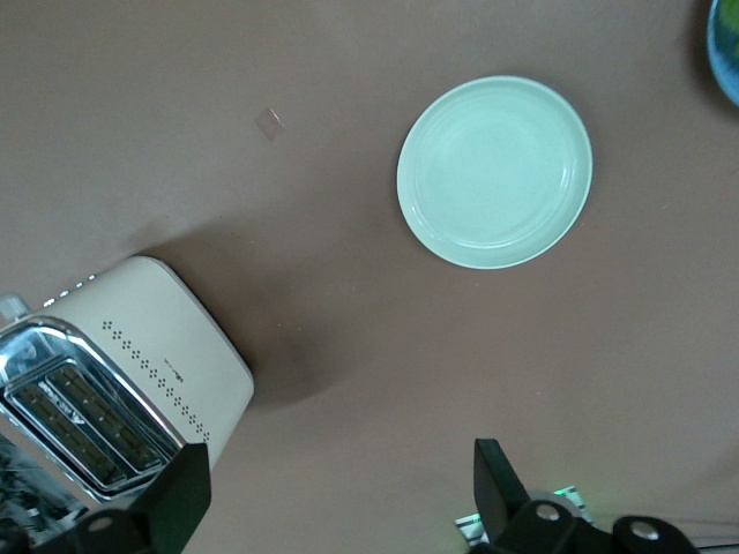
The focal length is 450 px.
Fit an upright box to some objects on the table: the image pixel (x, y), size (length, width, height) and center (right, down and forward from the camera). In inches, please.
1. light green plate: [497, 170], [7.7, 7.6, 0.7], [5.2, -4.2, 19.0] in

